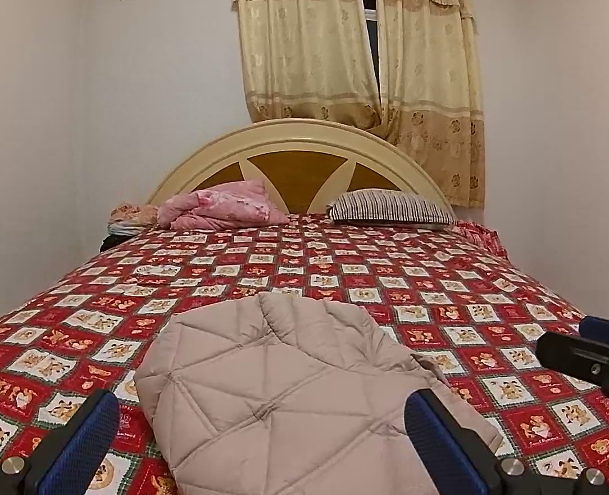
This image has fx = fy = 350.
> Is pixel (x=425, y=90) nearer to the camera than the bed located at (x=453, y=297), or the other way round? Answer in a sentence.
For the bed located at (x=453, y=297) versus pixel (x=425, y=90), closer to the camera is the bed located at (x=453, y=297).
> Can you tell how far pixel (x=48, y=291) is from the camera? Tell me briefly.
In camera coordinates, pixel (x=48, y=291) has a depth of 0.783 meters.
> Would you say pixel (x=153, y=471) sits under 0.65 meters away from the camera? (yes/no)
Yes
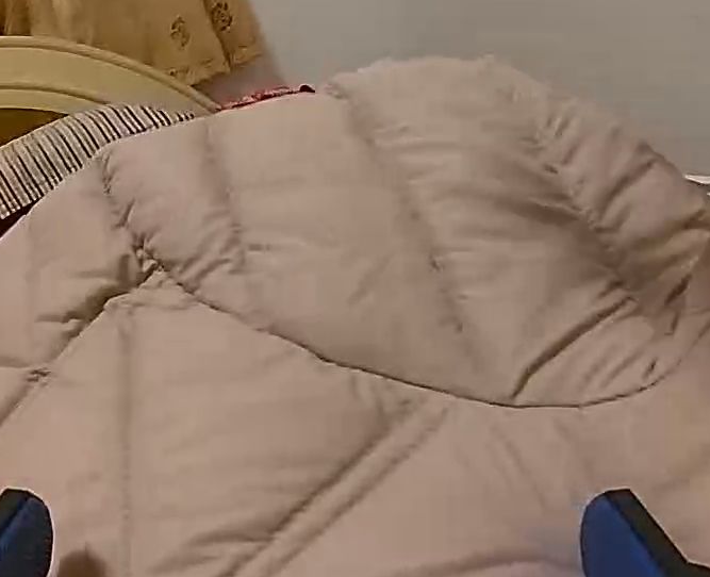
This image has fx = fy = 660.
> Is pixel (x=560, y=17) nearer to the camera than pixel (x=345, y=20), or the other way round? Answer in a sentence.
For pixel (x=345, y=20) versus pixel (x=560, y=17), closer to the camera is pixel (x=560, y=17).
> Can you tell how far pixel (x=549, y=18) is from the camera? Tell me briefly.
In camera coordinates, pixel (x=549, y=18) has a depth of 1.403 meters.
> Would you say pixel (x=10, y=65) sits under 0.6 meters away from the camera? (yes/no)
No
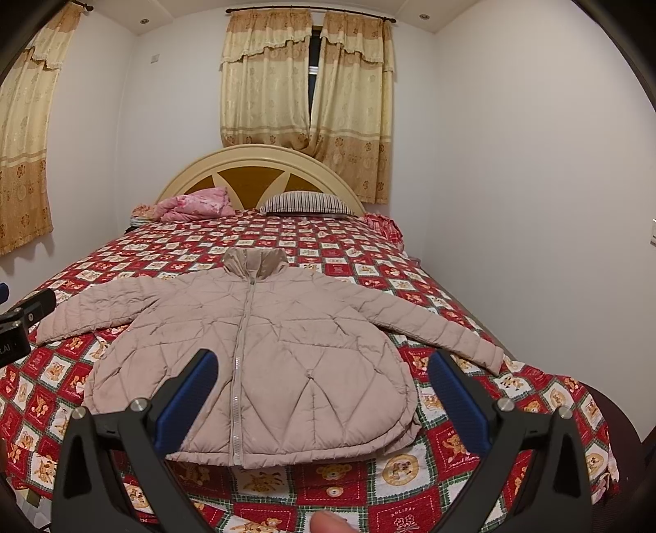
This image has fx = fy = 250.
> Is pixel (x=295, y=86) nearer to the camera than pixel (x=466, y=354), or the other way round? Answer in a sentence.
For pixel (x=466, y=354) versus pixel (x=295, y=86), closer to the camera is pixel (x=466, y=354).
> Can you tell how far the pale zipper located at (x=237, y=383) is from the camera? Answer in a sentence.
In camera coordinates, the pale zipper located at (x=237, y=383) has a depth of 0.292 meters.
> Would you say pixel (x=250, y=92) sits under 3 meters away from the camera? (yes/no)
Yes
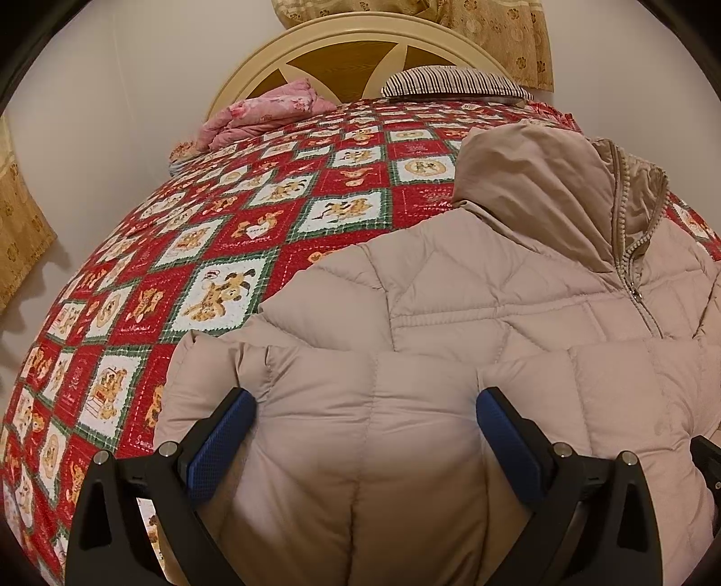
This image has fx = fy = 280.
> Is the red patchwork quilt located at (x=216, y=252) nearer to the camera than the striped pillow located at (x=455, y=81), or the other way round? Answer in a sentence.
For the striped pillow located at (x=455, y=81) versus the red patchwork quilt located at (x=216, y=252), closer to the camera is the red patchwork quilt.
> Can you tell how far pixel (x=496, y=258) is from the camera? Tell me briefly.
In camera coordinates, pixel (x=496, y=258) has a depth of 0.141 meters.
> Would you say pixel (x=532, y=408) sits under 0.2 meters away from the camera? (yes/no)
Yes
